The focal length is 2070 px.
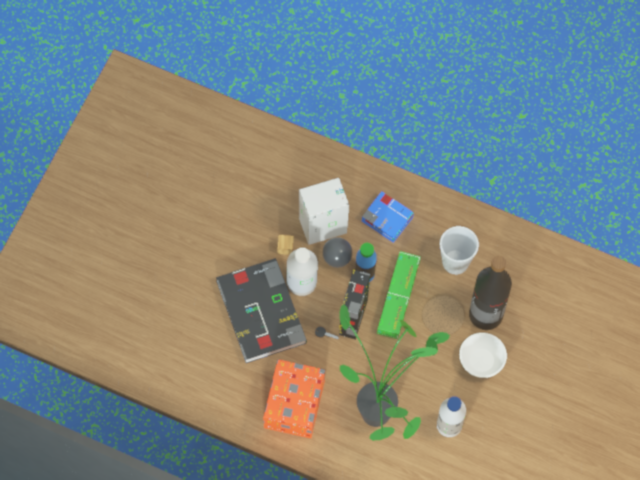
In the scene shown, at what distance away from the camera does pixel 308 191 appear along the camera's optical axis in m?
4.470

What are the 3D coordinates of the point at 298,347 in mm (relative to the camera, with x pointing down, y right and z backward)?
(233, -47, -4502)

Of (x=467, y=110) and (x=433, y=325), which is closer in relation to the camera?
(x=433, y=325)

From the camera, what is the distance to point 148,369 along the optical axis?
447.8 centimetres

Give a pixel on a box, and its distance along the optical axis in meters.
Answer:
[387,216], 4.593 meters

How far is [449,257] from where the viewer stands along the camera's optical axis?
4.584 meters

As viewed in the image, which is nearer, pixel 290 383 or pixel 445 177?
pixel 290 383

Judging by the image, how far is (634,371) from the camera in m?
4.491

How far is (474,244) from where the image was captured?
14.802 ft

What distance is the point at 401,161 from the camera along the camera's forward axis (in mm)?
5627

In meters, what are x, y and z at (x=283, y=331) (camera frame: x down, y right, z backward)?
(0.198, -0.079, -4.493)

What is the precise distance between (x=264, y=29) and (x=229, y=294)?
1439 mm

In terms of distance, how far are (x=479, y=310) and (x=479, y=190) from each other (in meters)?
1.201

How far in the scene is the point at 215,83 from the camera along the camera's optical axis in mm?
5711

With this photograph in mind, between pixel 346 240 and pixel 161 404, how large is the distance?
54.0cm

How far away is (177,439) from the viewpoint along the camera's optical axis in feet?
17.440

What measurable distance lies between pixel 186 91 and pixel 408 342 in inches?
30.87

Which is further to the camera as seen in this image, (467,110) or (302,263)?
(467,110)
